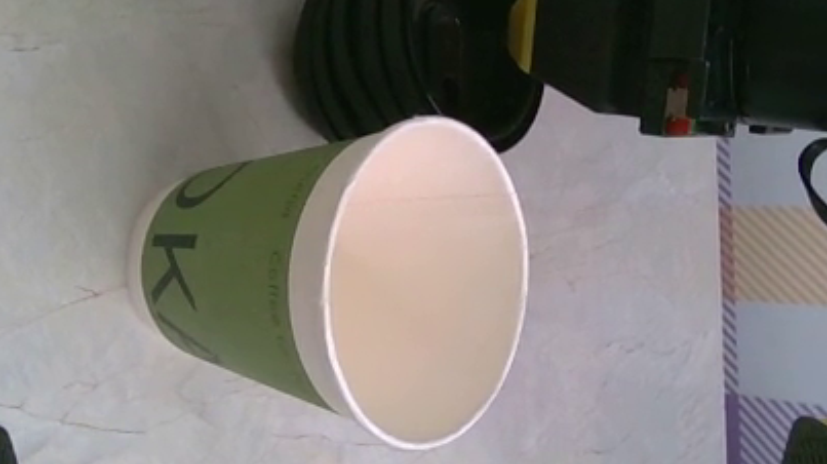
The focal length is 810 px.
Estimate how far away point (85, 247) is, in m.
0.257
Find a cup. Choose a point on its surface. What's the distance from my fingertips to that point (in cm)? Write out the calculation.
Where the fingertips would meet: pixel (399, 463), depth ≈ 9.3 cm
Cup: pixel (251, 267), depth ≈ 20.9 cm
Forward = object depth - fingertip depth = 20.9 - 9.3 = 11.6 cm
Right of the fingertips ≈ -3.7 cm
Down from the fingertips ≈ -0.7 cm
Total distance = √(forward² + right² + down²) = √(11.6² + (-3.7)² + (-0.7)²) = 12.2 cm
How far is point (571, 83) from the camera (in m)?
0.286
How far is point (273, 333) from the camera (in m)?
0.203
